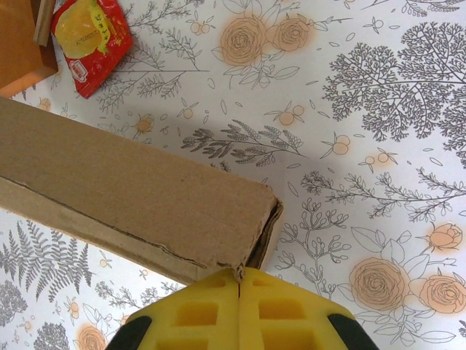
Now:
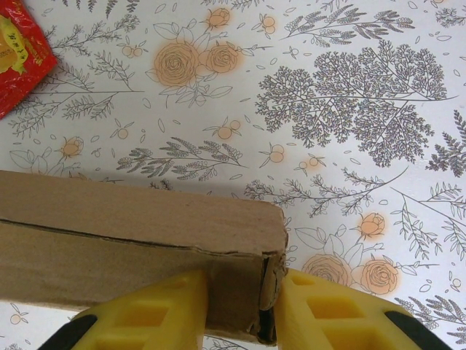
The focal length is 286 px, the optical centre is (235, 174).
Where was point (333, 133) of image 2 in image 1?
[412, 125]
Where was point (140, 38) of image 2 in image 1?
[208, 13]
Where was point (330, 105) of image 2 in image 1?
[415, 92]
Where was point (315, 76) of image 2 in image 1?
[401, 55]
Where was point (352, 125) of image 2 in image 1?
[440, 117]
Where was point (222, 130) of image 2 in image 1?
[284, 115]
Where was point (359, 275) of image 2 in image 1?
[419, 287]
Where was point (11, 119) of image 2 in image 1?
[98, 96]
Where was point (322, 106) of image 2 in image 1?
[403, 93]
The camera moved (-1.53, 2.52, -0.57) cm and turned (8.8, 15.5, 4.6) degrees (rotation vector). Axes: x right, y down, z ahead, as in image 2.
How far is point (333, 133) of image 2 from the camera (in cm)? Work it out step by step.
Same point in image 1: (412, 125)
Lens distortion: small
Without the rotation = (412, 125) rotated by (-8.8, -15.5, -4.6) degrees = (314, 163)
Shift in y = 163 − 133 = 30 px
Pixels from centre = 163 − 174 = -11 px
Depth = (focal length × move down − pixels from centre × move ahead) ÷ shift = (286 × 2.52 − (-11) × (-0.57)) ÷ 30 = (720.72 − 6.27) ÷ 30 = 714.45 ÷ 30 = 23.8 cm
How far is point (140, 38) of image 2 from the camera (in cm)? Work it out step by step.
Same point in image 1: (208, 13)
Lens distortion: small
Without the rotation = (208, 13) rotated by (-8.8, -15.5, -4.6) degrees = (119, 64)
Shift in y = 64 − 38 = 26 px
Pixels from centre = 64 − 174 = -110 px
Depth = (focal length × move down − pixels from centre × move ahead) ÷ shift = (286 × 2.52 − (-110) × (-0.57)) ÷ 26 = (720.72 − 62.7) ÷ 26 = 658.02 ÷ 26 = 25.3 cm
